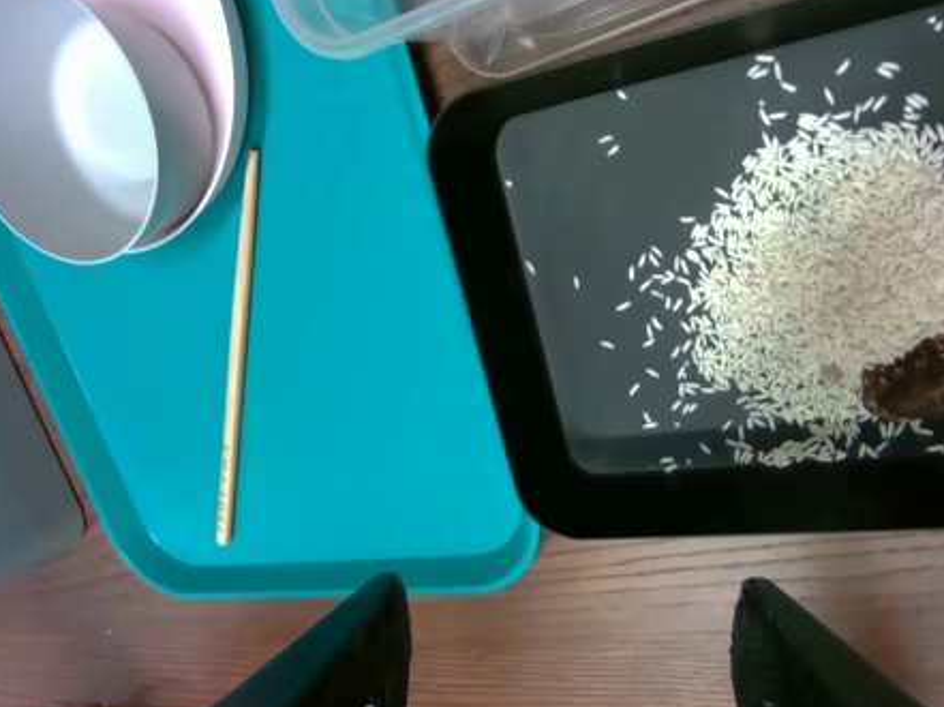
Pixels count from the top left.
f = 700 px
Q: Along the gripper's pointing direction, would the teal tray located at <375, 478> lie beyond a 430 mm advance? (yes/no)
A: no
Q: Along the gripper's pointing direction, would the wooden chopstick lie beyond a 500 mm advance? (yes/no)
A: no
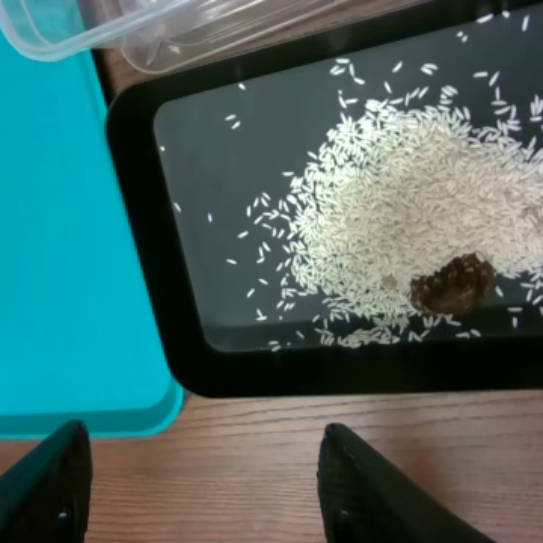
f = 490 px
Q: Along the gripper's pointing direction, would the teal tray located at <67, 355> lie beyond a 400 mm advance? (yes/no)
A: no
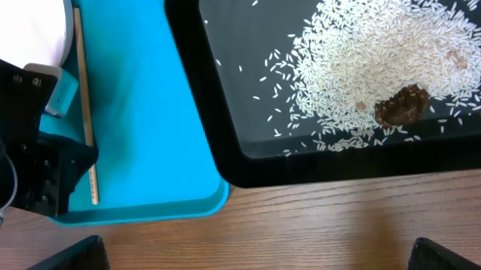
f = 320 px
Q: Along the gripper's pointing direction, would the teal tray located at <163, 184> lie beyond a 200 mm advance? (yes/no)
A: yes
